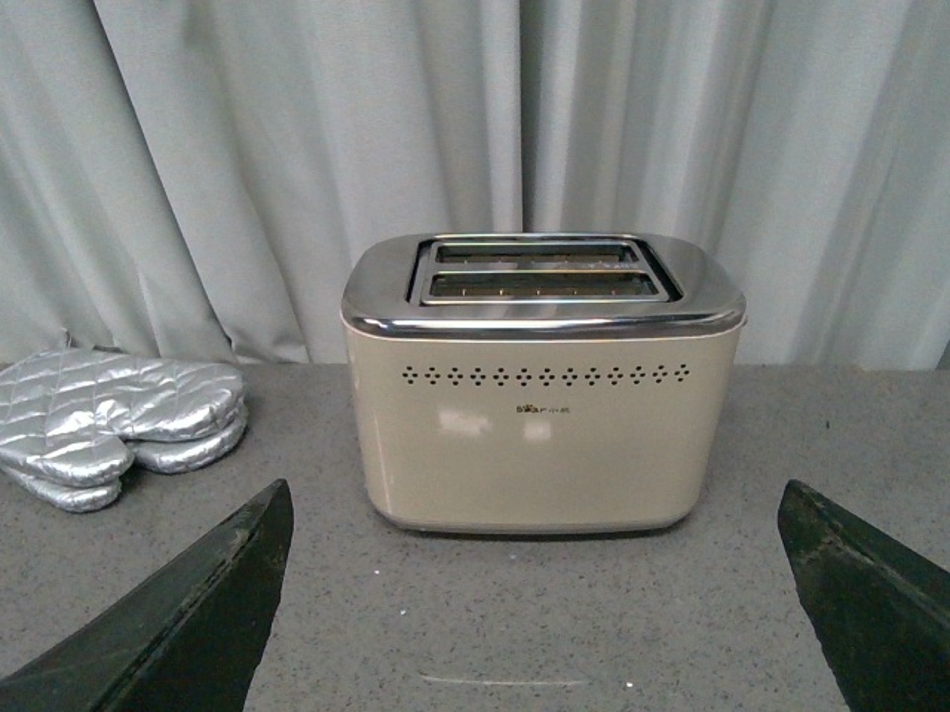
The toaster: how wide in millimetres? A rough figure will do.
About 230 mm, judging by the image.
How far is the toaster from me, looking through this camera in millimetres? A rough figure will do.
Somewhere near 342 mm.
